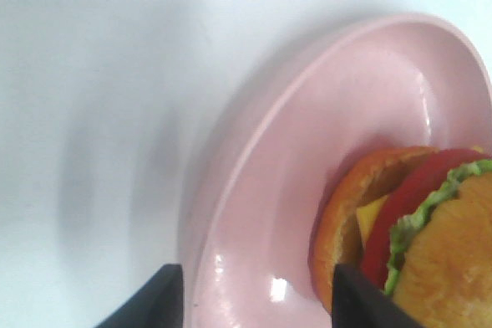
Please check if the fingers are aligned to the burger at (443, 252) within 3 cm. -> No
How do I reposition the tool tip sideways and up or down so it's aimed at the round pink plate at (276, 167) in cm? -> right 0.9, up 1.5
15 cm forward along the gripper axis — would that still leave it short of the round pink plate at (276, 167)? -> No
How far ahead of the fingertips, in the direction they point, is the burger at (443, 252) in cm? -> 3.5
